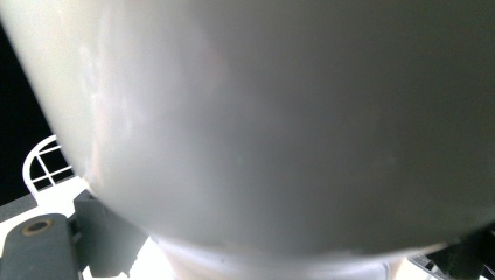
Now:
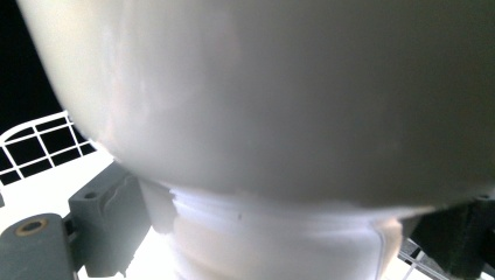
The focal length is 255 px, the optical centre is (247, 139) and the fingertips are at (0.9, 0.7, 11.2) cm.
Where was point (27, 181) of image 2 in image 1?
[57, 187]
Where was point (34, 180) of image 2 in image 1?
[64, 186]
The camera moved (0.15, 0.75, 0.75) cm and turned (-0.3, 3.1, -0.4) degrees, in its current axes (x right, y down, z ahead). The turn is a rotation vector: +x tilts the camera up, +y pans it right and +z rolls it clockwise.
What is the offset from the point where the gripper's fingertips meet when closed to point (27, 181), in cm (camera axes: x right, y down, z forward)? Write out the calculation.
Match in image 1: (57, 187)
Lens distortion: small
Corrected for the turn = (57, 187) rotated by (0.3, -3.1, 0.4) degrees = (34, 186)
Disparity in x = 34 − 27 = 7 px, too small to triangulate
Depth ≈ 22.8 cm
Right of the camera ≈ -19.9 cm
Down from the camera ≈ 3.8 cm
Offset = (right, down, depth) − fingertips = (-19.9, 3.8, 22.8) − (0.9, 0.7, 11.2) = (-20.8, 3.1, 11.6) cm
If I closed now, would that point be between the fingertips? no
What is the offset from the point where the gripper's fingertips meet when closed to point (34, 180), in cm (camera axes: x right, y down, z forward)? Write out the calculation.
Match in image 1: (64, 186)
Lens distortion: small
Corrected for the turn = (64, 186) rotated by (0.3, -3.1, 0.4) degrees = (42, 185)
Disparity in x = 42 − 34 = 8 px, too small to triangulate
Depth ≈ 22.9 cm
Right of the camera ≈ -19.3 cm
Down from the camera ≈ 3.7 cm
Offset = (right, down, depth) − fingertips = (-19.3, 3.7, 22.9) − (0.9, 0.7, 11.2) = (-20.2, 3.0, 11.7) cm
If I closed now, would that point be between the fingertips? no
